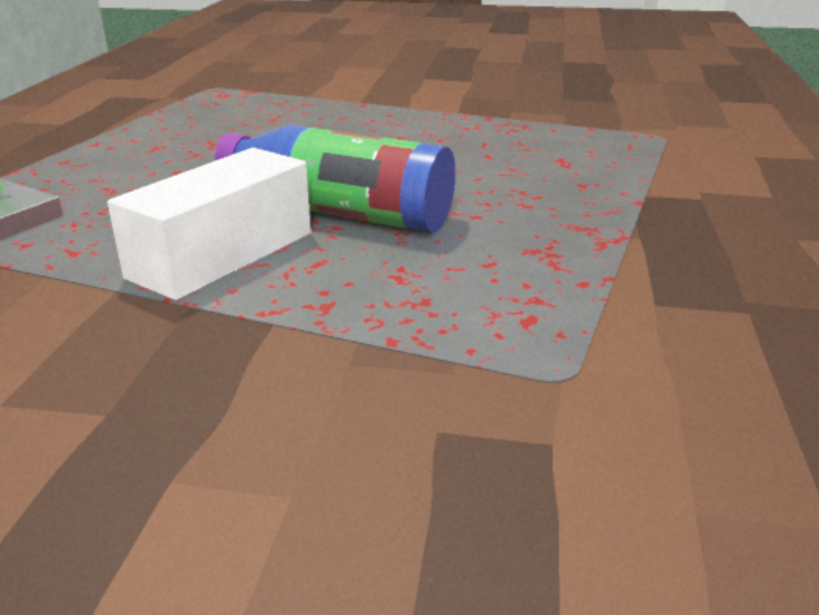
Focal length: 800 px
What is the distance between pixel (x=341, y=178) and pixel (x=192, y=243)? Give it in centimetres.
11
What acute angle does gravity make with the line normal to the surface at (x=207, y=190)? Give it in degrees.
1
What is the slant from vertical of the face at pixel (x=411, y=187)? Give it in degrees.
20
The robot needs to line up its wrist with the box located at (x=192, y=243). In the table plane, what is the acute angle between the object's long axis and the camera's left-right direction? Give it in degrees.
55
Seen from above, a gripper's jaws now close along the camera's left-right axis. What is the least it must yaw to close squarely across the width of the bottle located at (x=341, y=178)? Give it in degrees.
67
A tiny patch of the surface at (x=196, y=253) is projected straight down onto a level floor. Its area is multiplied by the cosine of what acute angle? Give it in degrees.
90
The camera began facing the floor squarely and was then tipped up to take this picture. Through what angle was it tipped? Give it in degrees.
61
